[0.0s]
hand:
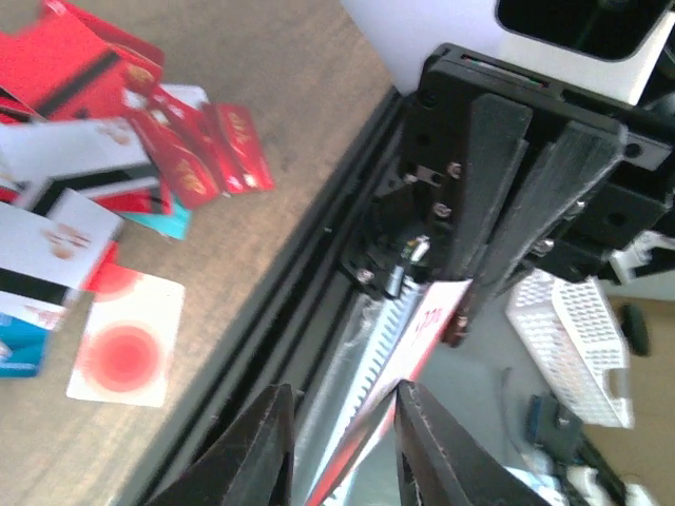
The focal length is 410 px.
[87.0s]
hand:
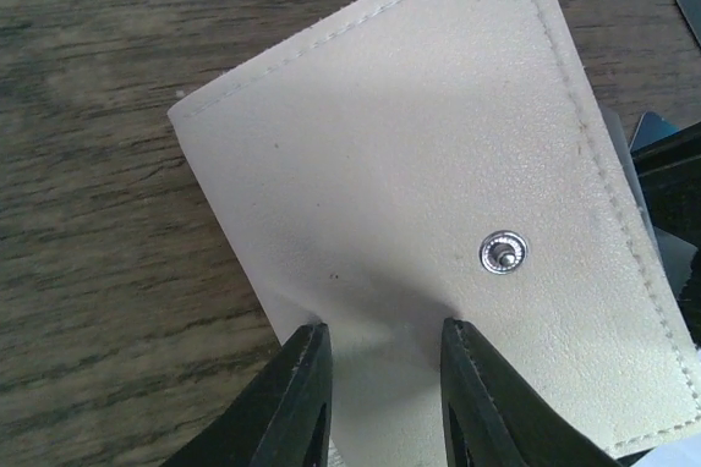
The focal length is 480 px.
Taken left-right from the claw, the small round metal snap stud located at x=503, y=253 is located 2.2 cm right.
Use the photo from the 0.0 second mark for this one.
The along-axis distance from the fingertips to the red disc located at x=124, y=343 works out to 14.7 cm.
